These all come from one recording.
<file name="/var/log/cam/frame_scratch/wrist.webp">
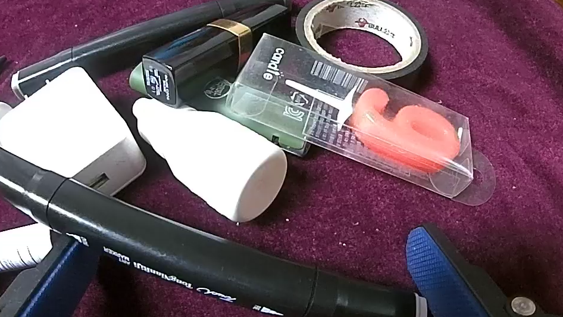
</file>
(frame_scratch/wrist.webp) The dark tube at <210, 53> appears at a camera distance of 13.0 centimeters.
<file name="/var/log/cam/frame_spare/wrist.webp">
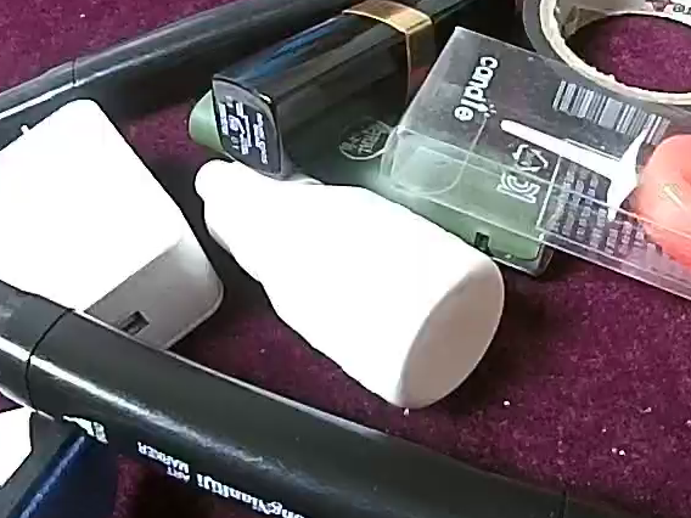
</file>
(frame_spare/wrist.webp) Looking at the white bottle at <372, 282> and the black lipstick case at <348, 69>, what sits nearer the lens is the white bottle.
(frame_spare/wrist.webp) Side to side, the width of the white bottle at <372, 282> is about 2.5 centimeters.
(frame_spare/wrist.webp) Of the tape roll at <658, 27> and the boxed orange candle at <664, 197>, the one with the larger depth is the tape roll.
